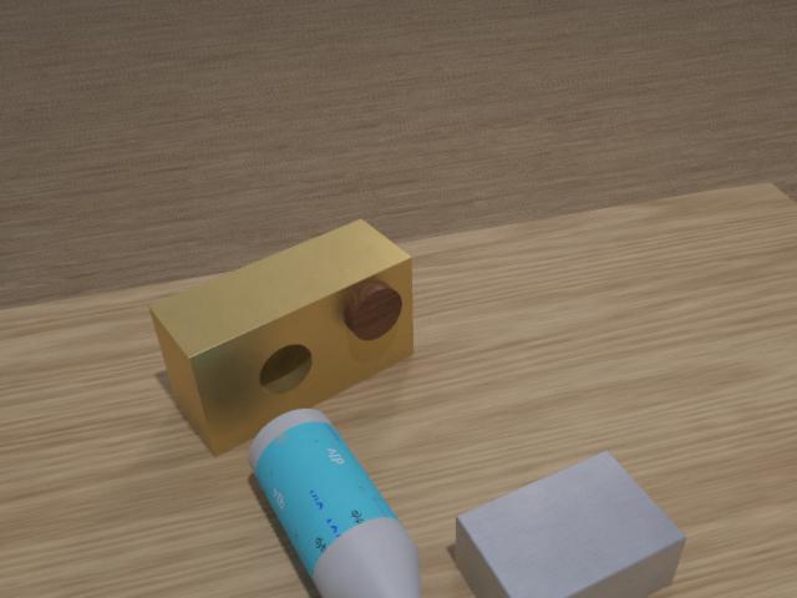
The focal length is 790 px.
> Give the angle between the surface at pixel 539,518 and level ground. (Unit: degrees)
About 0°
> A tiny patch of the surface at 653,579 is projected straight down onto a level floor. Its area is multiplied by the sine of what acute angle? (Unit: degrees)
About 0°
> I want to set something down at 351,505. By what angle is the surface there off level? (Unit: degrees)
About 7°
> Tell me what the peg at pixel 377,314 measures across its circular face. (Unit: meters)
About 0.049 meters
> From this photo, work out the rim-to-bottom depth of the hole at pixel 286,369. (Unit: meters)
About 0.032 meters
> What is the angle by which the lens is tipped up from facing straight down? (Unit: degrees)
About 52°
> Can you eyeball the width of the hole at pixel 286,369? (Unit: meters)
About 0.048 meters
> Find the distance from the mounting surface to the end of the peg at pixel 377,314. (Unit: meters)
About 0.013 meters
